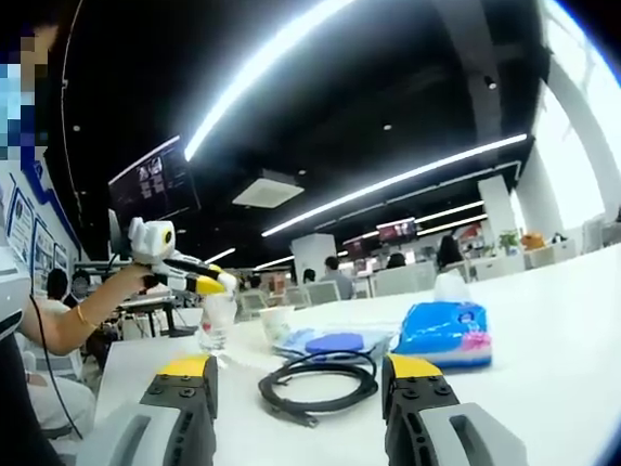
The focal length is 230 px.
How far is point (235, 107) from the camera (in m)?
2.299
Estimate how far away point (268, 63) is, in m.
1.459
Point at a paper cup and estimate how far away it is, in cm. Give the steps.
Pixel: (275, 318)
Edges: (262, 325), (289, 325)
Size in pixels = 289 − 262 = 27 px
True size ≈ 5.4 cm
Distance = focal length × true size ÷ size in pixels = 230 × 5.4 ÷ 27 = 46.0 cm
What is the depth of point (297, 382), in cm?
26.2
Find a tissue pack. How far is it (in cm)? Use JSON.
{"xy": [443, 333], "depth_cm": 20.6}
